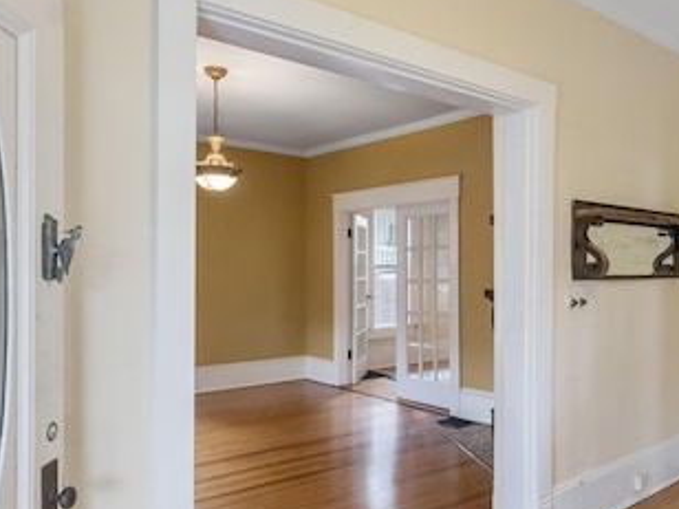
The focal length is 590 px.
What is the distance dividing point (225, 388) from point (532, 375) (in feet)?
14.6

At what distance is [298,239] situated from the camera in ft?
23.8

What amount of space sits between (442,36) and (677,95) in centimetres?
215

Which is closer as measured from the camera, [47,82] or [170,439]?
[47,82]

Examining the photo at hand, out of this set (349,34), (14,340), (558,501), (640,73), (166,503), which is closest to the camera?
(14,340)

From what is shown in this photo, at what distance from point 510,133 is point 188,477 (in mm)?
2091

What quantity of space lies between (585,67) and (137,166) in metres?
2.41

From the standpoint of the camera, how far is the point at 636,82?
335 cm

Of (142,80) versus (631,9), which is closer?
(142,80)

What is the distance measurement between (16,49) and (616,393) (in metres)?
3.15

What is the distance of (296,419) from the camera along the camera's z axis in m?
5.28

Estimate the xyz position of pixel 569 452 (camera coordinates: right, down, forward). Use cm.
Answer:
(120, 103, 292)

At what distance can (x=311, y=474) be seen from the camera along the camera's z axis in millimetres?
3889

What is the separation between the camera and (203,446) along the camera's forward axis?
14.9 feet

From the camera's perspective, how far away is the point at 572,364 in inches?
116

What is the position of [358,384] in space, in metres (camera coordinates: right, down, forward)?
(0.24, 1.51, 6.77)

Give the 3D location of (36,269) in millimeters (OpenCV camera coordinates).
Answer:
(-620, 34, 1277)

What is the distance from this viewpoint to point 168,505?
1.73m

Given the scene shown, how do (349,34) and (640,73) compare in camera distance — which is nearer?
(349,34)

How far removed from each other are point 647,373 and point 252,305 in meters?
4.47

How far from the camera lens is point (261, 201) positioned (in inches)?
273

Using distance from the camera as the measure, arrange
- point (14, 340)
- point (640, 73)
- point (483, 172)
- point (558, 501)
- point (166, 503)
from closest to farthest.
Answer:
point (14, 340), point (166, 503), point (558, 501), point (640, 73), point (483, 172)

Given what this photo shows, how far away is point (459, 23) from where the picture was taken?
249 centimetres
